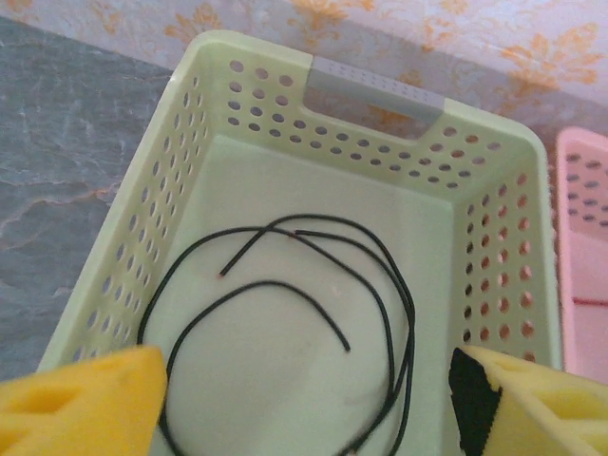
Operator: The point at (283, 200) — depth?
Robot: 260 mm.
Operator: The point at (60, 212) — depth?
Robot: 234 mm.
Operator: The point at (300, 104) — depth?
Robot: 230 mm.
